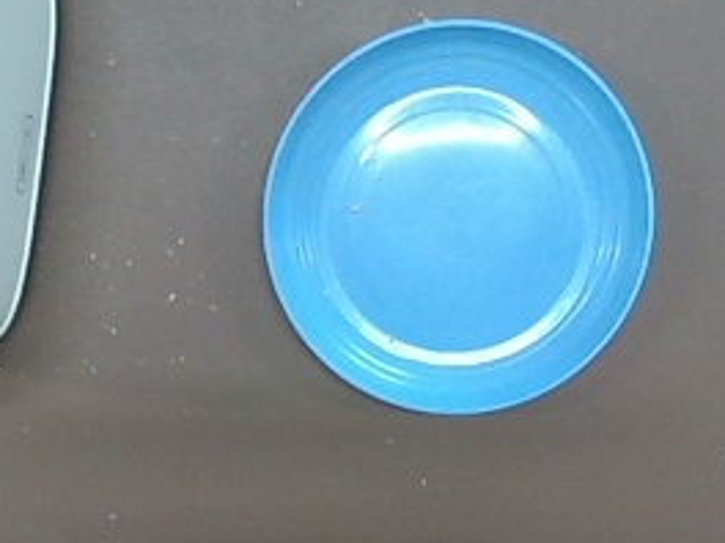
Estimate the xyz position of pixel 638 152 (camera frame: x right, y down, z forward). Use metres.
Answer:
(0.136, -0.058, 0.539)

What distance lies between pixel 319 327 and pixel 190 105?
133 millimetres

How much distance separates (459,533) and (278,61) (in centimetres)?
27.3

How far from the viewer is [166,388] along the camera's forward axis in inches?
22.68

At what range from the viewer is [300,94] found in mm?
565

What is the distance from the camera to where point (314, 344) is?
55.2 cm

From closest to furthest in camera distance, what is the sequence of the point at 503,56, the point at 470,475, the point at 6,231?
the point at 6,231 < the point at 503,56 < the point at 470,475

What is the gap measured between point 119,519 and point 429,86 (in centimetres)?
28.8

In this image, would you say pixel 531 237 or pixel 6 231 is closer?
pixel 6 231

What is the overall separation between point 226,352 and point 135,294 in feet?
0.19

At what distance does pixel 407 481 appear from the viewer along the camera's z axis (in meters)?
0.58

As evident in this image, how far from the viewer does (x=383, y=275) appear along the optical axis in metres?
0.57

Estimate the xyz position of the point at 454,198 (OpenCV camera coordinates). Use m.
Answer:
(0.048, -0.036, 0.565)

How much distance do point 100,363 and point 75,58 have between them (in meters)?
0.16

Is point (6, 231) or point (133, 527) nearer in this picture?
point (6, 231)

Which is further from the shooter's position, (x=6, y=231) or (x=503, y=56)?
(x=503, y=56)

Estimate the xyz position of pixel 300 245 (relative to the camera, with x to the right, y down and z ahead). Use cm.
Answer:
(-3.2, -1.2, 56.0)

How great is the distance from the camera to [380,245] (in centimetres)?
56.6

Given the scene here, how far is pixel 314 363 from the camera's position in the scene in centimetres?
57.7

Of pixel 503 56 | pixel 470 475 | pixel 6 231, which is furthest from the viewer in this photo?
pixel 470 475

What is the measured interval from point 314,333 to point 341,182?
0.08 metres

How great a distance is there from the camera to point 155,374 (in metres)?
0.57

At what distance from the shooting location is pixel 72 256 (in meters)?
0.57
